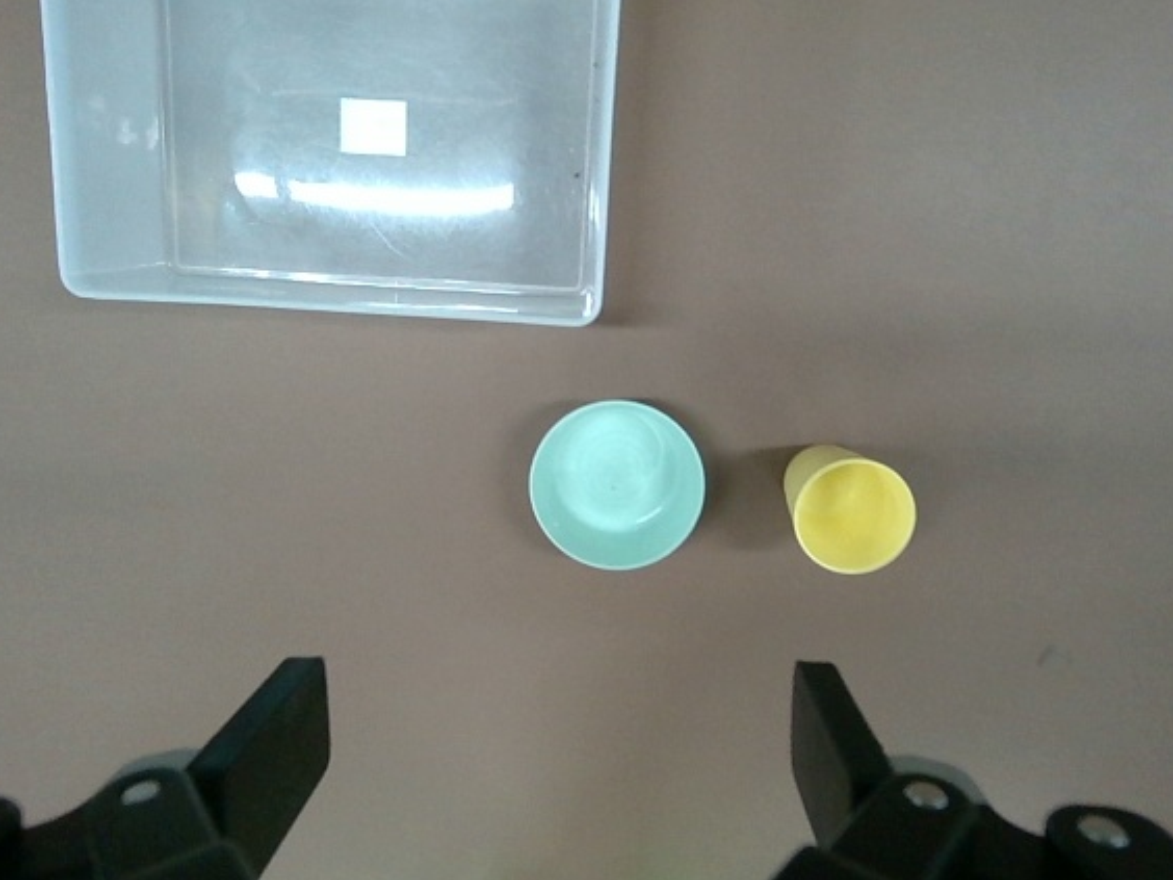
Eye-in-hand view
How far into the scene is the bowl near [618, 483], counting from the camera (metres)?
0.590
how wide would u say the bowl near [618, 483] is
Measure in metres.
0.124
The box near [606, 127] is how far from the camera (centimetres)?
45.1
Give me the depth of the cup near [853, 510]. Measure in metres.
0.575
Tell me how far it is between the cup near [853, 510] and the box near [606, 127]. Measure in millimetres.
315
